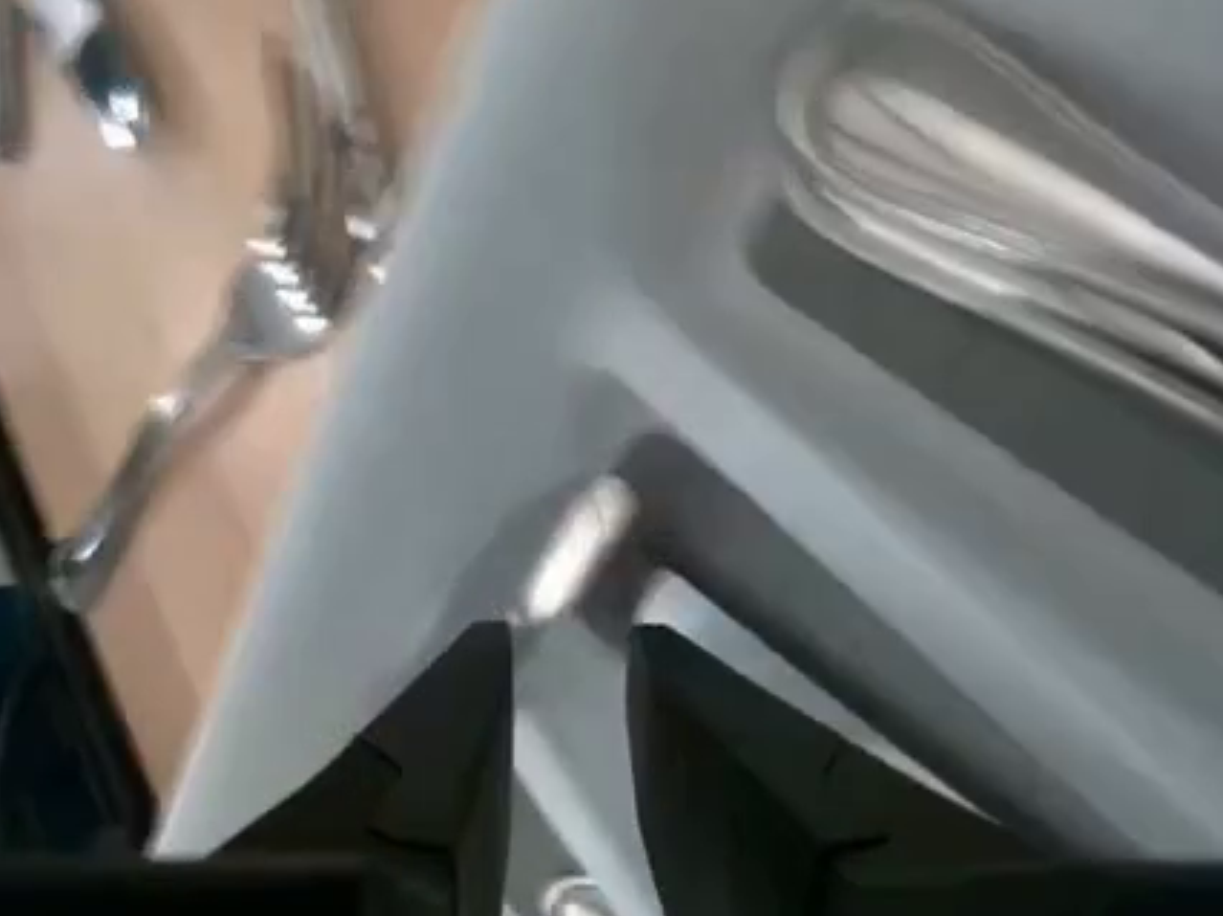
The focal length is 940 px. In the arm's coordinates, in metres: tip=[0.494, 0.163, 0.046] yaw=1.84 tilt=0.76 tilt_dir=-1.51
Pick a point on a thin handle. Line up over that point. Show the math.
Thin handle: at (81, 561)
Spot straight below the gripper: (686, 609)
Gap right in the picture ≈ -0.199 m
Gap up in the picture ≈ -0.033 m (as if seen from straight overhead; perspective puts the point's pixel above the landing spot)
Picture right, in the arm's axes = (cos(yaw), sin(yaw)) = (cos(1.84), sin(1.84)) = (-0.266, 0.964)
Picture up, in the arm's axes = (-sin(yaw), cos(yaw)) = (-0.964, -0.266)
Move = gap right × picture right + gap up × picture up = -0.199 × (-0.266, 0.964) + (-0.033) × (-0.964, -0.266) = (0.085, -0.183) m
Target = tip + move = (0.494, 0.163) + (0.085, -0.183) = (0.579, -0.020) m
Length of the move = √(0.085² + (-0.183)²) = 0.202 m
Lined up to begin with (within 0.02 m)? 0.202 ≥ 0.02, so no
